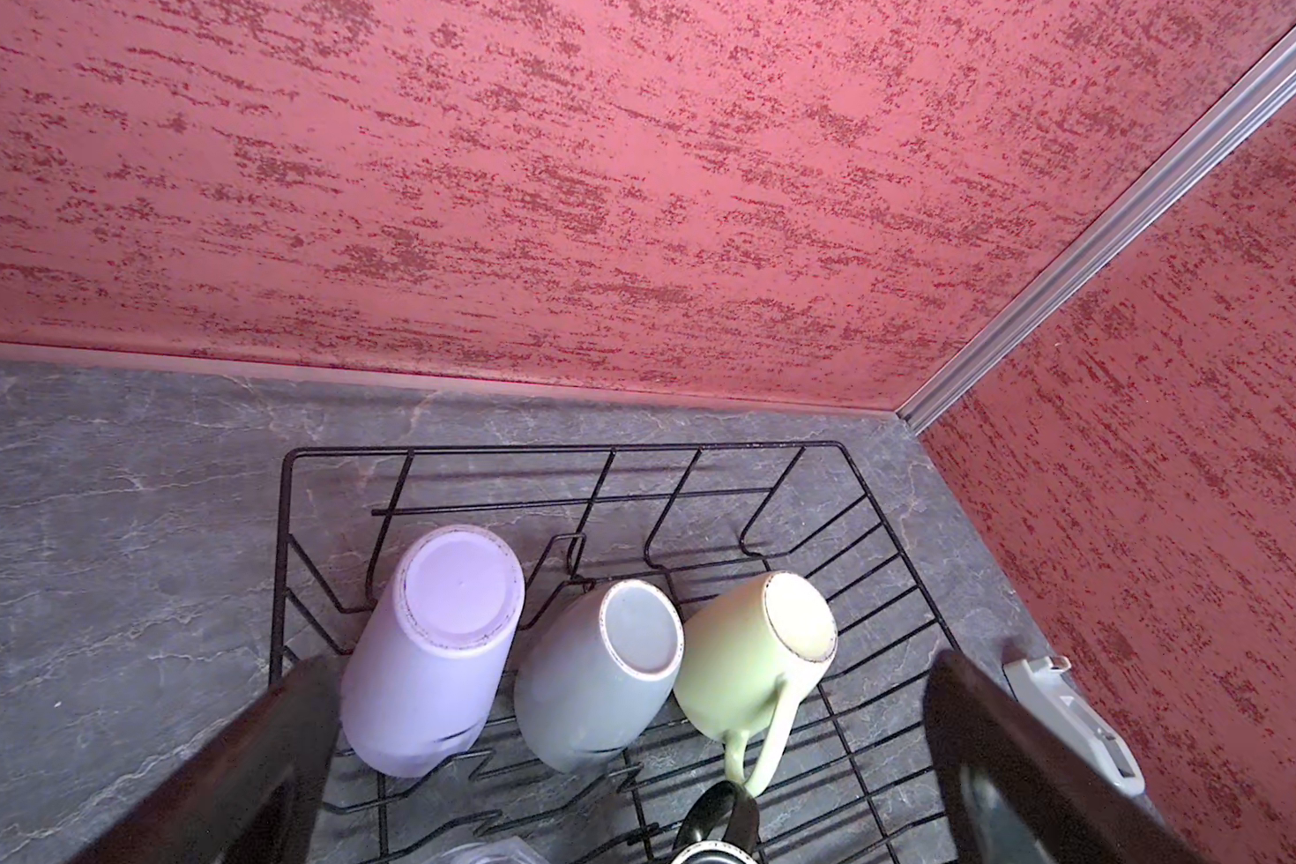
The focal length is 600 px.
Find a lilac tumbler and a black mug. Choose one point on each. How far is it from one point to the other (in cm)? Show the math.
Lilac tumbler: at (420, 676), depth: about 26.2 cm
Black mug: at (733, 805), depth: about 32.5 cm
Offset in the image plane: about 17.9 cm
Depth offset = 32.5 - 26.2 = 6.3 cm
Distance = sqrt(offset in the image plane^2 + depth offset^2) = sqrt(17.9^2 + 6.3^2) = 19.0 cm
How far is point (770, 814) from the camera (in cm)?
42.3
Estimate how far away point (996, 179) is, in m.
0.59
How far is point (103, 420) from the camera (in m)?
0.40
